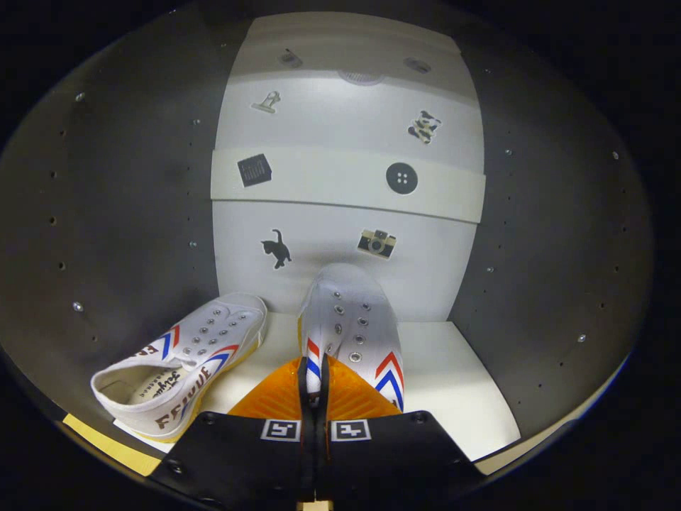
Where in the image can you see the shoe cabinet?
(105,233)

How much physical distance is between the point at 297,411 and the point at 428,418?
2.17 inches

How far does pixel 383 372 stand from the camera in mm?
137

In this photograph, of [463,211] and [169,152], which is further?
[463,211]

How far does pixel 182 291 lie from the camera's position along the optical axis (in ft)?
0.660

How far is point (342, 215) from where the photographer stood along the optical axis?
0.267 meters

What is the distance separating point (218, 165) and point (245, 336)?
230 millimetres

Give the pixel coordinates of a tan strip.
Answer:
(103,441)

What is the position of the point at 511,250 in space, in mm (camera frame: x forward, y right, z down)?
(202, 185, -8)

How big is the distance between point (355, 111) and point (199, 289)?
0.310m

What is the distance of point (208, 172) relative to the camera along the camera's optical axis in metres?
0.234

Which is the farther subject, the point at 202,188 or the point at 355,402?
the point at 202,188

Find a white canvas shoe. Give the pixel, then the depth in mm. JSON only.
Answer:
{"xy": [185, 361], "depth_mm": 125}

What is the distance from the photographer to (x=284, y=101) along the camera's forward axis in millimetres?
221

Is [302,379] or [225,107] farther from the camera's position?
[225,107]

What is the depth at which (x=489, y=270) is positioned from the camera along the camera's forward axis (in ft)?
0.785

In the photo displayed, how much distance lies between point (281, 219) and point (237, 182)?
7.8cm

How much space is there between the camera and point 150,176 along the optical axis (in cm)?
13.4

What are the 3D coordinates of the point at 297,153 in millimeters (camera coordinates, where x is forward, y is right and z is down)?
(244, -47, -136)

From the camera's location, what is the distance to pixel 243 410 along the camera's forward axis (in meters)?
0.073

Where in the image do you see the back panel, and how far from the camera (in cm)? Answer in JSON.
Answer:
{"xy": [347, 185], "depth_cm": 25.7}
